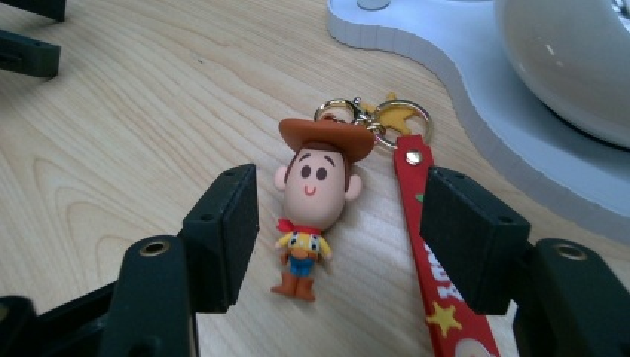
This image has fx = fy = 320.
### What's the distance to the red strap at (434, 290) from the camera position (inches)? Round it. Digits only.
4

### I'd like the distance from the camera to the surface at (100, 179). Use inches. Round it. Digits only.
6

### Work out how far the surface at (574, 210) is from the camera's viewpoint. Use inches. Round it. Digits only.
5

